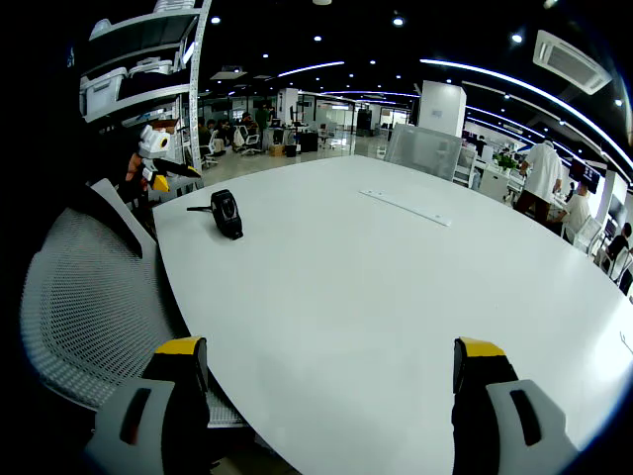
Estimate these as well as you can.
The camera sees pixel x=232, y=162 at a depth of 401 cm.
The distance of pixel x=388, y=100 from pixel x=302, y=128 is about 276 cm.
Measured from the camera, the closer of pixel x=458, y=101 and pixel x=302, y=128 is pixel x=458, y=101.
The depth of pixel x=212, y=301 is 27 cm.
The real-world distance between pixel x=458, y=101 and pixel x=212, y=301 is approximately 547 cm.
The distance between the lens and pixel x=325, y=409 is 16 cm.
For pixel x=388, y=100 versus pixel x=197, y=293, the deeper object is pixel x=388, y=100.
